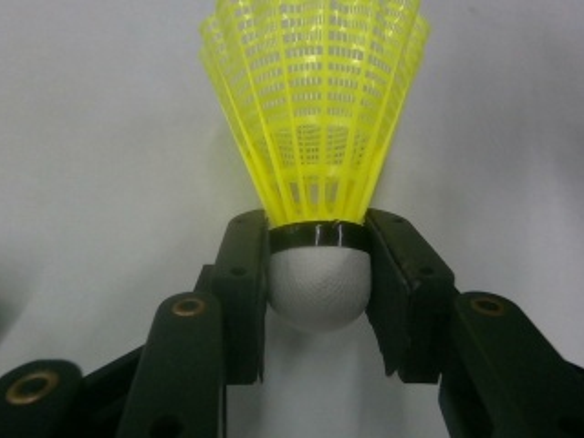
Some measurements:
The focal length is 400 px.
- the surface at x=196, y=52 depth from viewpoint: 0.162 metres
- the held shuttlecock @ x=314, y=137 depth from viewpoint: 0.092 metres
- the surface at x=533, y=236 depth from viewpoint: 0.155 metres
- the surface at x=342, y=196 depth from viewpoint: 0.093 metres
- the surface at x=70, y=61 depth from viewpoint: 0.144 metres
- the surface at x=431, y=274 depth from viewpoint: 0.073 metres
